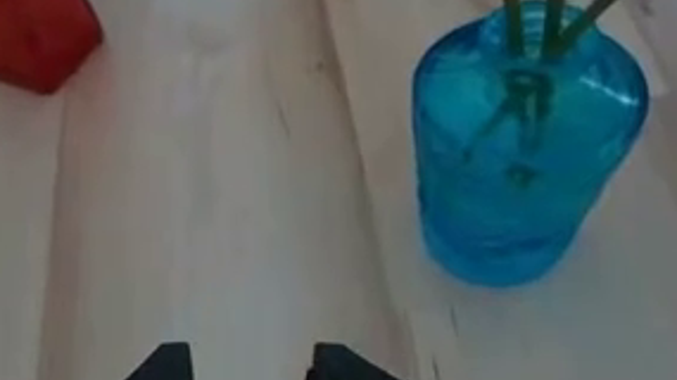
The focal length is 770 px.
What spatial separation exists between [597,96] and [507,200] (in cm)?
4.0

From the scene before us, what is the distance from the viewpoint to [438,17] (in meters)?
0.40

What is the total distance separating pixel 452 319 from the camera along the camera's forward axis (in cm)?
28.9

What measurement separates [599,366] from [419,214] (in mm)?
81

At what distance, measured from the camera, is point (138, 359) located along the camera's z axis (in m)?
0.28

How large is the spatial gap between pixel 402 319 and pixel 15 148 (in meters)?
0.20

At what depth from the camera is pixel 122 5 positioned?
417 mm

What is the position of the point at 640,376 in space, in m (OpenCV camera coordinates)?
(0.098, 0.062, 0.275)

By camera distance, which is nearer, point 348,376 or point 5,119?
point 348,376

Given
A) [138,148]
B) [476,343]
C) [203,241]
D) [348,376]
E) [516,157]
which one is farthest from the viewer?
[138,148]

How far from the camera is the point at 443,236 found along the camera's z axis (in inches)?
11.45

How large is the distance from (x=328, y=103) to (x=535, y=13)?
5.11 inches

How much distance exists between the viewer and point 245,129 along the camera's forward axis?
13.96 inches

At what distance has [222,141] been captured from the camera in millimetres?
350

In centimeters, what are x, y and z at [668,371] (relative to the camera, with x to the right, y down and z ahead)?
(10.7, 6.1, 27.6)

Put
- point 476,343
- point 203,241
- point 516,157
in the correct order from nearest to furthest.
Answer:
1. point 516,157
2. point 476,343
3. point 203,241

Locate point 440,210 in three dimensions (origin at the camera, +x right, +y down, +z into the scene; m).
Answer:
(0.034, 0.007, 0.281)

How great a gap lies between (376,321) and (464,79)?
0.308ft

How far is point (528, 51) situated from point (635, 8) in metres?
0.17

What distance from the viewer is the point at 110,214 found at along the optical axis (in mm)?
324

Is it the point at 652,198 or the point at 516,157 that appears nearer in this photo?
the point at 516,157

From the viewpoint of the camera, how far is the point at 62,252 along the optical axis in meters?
0.31

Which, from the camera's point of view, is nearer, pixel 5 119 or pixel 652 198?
pixel 652 198
